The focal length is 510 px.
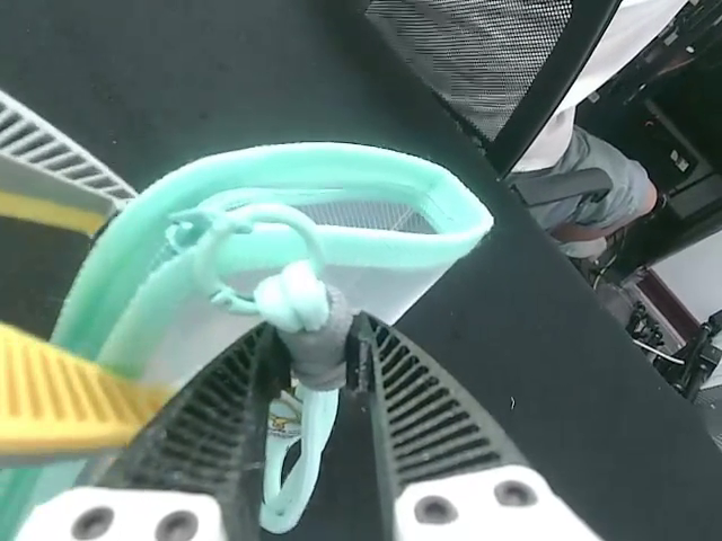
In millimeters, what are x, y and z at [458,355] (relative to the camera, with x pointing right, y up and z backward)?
(79, -70, -388)

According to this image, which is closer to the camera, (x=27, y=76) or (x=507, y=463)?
(x=507, y=463)

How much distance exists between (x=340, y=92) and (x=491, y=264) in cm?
21.1

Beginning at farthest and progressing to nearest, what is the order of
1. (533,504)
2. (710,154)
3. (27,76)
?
(710,154)
(27,76)
(533,504)

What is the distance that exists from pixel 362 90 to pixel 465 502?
1.529 ft

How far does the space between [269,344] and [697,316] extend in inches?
65.82

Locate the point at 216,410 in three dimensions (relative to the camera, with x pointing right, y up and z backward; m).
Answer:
(-0.026, -0.027, -0.095)

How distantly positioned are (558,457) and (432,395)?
0.333m

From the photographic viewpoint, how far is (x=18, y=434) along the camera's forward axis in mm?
88

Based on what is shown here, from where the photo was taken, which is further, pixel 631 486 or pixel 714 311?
pixel 714 311

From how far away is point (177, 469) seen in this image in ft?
0.270

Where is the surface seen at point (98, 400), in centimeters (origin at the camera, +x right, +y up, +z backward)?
(-4.9, -2.6, -9.9)

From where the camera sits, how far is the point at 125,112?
377 mm

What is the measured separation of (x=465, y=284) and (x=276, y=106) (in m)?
0.221

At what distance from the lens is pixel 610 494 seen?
0.382 m

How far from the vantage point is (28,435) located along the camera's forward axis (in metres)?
0.088

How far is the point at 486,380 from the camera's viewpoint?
38.7cm

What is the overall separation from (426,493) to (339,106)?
0.435 m

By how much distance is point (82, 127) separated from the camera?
1.170ft

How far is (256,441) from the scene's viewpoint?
0.093 meters

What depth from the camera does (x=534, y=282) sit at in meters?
0.459

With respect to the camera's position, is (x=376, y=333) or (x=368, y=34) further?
(x=368, y=34)

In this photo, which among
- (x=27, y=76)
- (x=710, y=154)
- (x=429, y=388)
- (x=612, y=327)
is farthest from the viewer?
(x=710, y=154)
